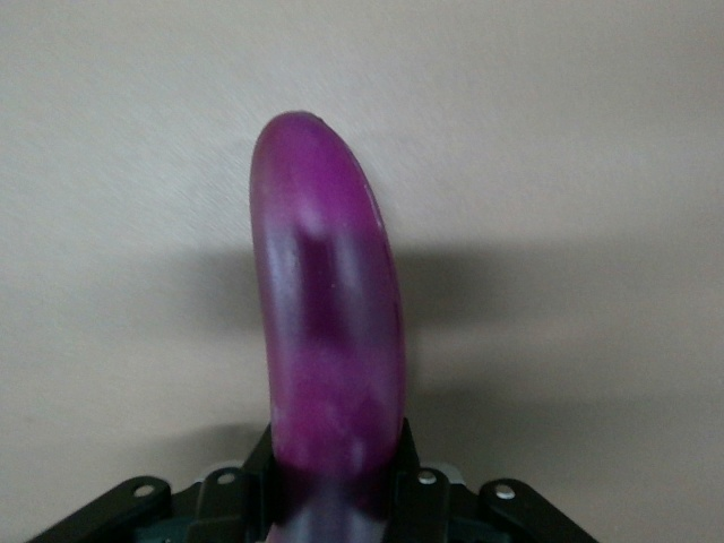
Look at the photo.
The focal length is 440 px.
(1) Does the camera see the eggplant at [328, 338] from a shorter distance than point [594, 304]?
Solution: yes
(2) Depth reading at point [489, 268]? Use cm. Leave out the unit.
Solution: 15.5
(3) closest to cam between point [326, 296] and point [66, 472]?
Solution: point [326, 296]
(4) What's the depth to point [229, 260]? Use cm. Leave out the unit.
Solution: 14.8
(5) Compute the depth of point [682, 370] in camera coordinates. Use cm. Leave out the unit.
Solution: 16.4
